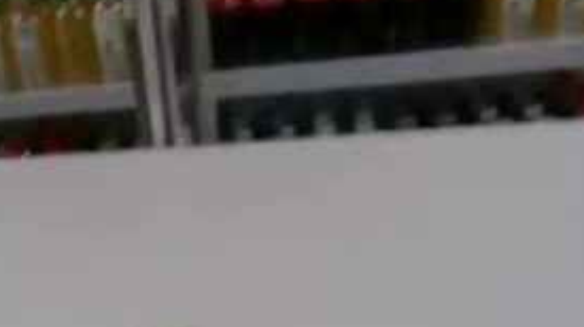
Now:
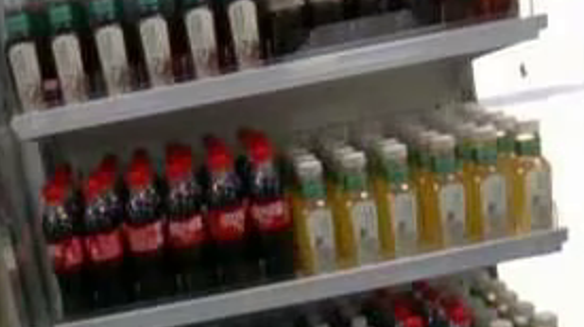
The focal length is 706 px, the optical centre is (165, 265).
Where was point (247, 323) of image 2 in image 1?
[407, 97]
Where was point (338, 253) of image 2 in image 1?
[535, 21]
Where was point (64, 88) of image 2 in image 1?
out of view
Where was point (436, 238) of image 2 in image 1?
out of view
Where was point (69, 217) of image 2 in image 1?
out of view
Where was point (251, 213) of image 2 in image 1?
out of view
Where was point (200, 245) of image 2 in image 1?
out of view
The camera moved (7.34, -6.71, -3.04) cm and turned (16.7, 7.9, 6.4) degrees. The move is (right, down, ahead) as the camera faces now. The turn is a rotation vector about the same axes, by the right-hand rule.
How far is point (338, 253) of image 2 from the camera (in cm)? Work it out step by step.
Same point in image 1: (535, 21)
Lens distortion: small
Without the rotation = (535, 21) rotated by (-16.7, -7.9, -6.4) degrees = (386, 213)
Shift in x = 386 - 338 = 48 px
Pixels from centre = 386 - 165 = 221 px
Depth = (focal length * move right - pixels from centre * move ahead) / shift = (706 * 7.34 - 221 * (-3.04)) / 48 = (5182.04 - (-671.84)) / 48 = 5853.88 / 48 = 122.0 cm
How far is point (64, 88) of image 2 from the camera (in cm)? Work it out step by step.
Same point in image 1: out of view, so can't triangulate
Depth ≈ 118.2 cm
